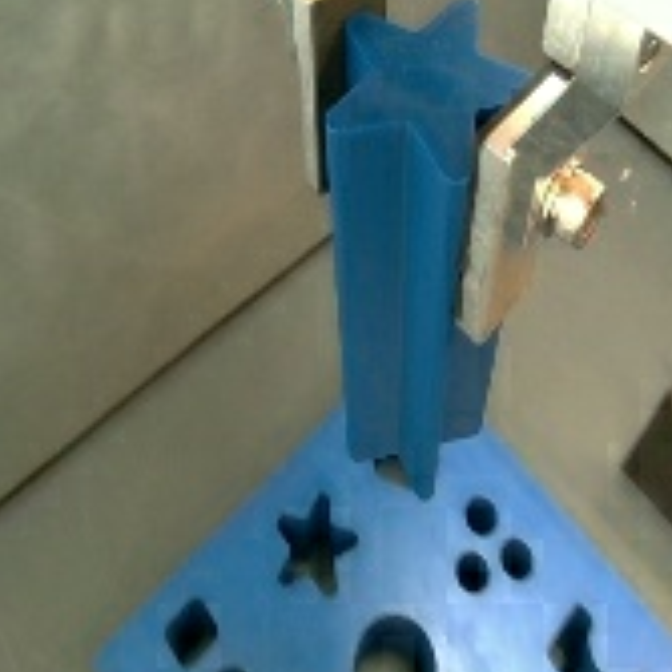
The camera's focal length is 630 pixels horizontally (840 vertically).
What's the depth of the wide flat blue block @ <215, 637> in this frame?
approx. 35.7 cm
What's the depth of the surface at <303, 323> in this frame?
approx. 48.2 cm
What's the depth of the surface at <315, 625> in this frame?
approx. 33.0 cm
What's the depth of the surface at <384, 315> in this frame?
approx. 15.1 cm
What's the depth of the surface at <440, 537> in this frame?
approx. 35.3 cm
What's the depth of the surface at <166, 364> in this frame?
approx. 45.7 cm
